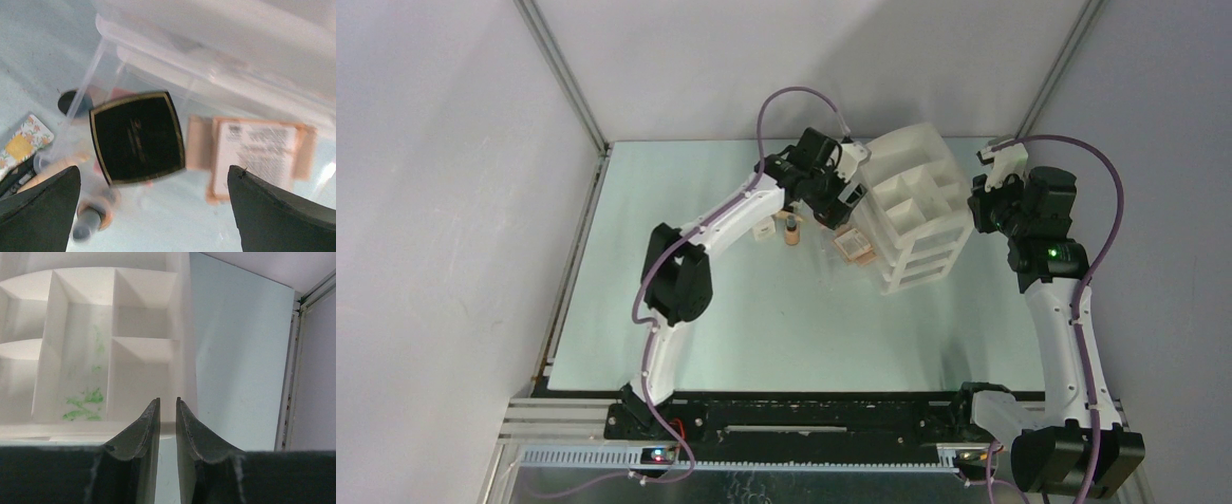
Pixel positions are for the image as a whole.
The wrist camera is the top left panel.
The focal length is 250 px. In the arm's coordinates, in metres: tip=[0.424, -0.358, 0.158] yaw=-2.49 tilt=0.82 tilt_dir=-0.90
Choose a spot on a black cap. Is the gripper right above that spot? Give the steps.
Black cap: at (65, 102)
Where the gripper would land: (155, 161)
Offset right in the picture ≈ -0.071 m
Offset up in the picture ≈ 0.045 m
Picture right, in the arm's axes = (cos(yaw), sin(yaw)) = (cos(-2.49), sin(-2.49)) = (-0.795, -0.606)
Picture up, in the arm's axes = (-sin(yaw), cos(yaw)) = (0.606, -0.795)
Move = offset right × picture right + offset up × picture up = -0.071 × (-0.795, -0.606) + 0.045 × (0.606, -0.795) = (0.084, 0.007) m
Target = tip + move = (0.424, -0.358) + (0.084, 0.007) = (0.508, -0.351) m
Length of the move = √(0.084² + 0.007²) = 0.084 m
Lined up (within 0.02 m)? 0.084 ≥ 0.02, so no
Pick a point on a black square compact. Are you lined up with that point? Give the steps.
Black square compact: at (136, 137)
Where the gripper would land: (155, 161)
Offset right in the picture ≈ -0.014 m
Offset up in the picture ≈ 0.018 m
Picture right, in the arm's axes = (cos(yaw), sin(yaw)) = (cos(-2.49), sin(-2.49)) = (-0.795, -0.606)
Picture up, in the arm's axes = (-sin(yaw), cos(yaw)) = (0.606, -0.795)
Move = offset right × picture right + offset up × picture up = -0.014 × (-0.795, -0.606) + 0.018 × (0.606, -0.795) = (0.022, -0.006) m
Target = tip + move = (0.424, -0.358) + (0.022, -0.006) = (0.446, -0.364) m
Length of the move = √(0.022² + (-0.006)²) = 0.023 m
Lined up (within 0.02 m)? 0.023 ≥ 0.02, so no
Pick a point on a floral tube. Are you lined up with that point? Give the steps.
Floral tube: at (13, 153)
Where the gripper would land: (155, 161)
Offset right in the picture ≈ -0.162 m
Offset up in the picture ≈ -0.003 m
Picture right, in the arm's axes = (cos(yaw), sin(yaw)) = (cos(-2.49), sin(-2.49)) = (-0.795, -0.606)
Picture up, in the arm's axes = (-sin(yaw), cos(yaw)) = (0.606, -0.795)
Move = offset right × picture right + offset up × picture up = -0.162 × (-0.795, -0.606) + (-0.003) × (0.606, -0.795) = (0.127, 0.101) m
Target = tip + move = (0.424, -0.358) + (0.127, 0.101) = (0.551, -0.257) m
Length of the move = √(0.127² + 0.101²) = 0.162 m
Lined up (within 0.02 m)? 0.162 ≥ 0.02, so no
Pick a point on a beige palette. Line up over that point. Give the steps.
Beige palette: at (256, 153)
Where the gripper would land: (155, 161)
Offset right in the picture ≈ 0.079 m
Offset up in the picture ≈ 0.005 m
Picture right, in the arm's axes = (cos(yaw), sin(yaw)) = (cos(-2.49), sin(-2.49)) = (-0.795, -0.606)
Picture up, in the arm's axes = (-sin(yaw), cos(yaw)) = (0.606, -0.795)
Move = offset right × picture right + offset up × picture up = 0.079 × (-0.795, -0.606) + 0.005 × (0.606, -0.795) = (-0.060, -0.052) m
Target = tip + move = (0.424, -0.358) + (-0.060, -0.052) = (0.364, -0.410) m
Length of the move = √((-0.060)² + (-0.052)²) = 0.079 m
Lined up before moving (within 0.02 m)? 0.079 ≥ 0.02, so no
